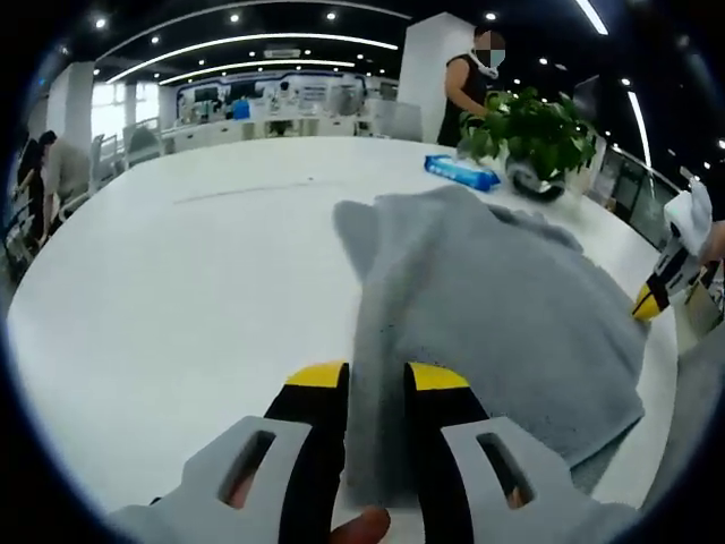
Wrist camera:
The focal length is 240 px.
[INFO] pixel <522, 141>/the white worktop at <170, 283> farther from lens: Pixel <522, 141>
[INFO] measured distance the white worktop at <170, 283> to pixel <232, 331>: 0.089 meters
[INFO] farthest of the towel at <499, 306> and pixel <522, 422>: The towel at <499, 306>
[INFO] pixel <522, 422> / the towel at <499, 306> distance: 0.093 meters
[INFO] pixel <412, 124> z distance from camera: 2.120 meters
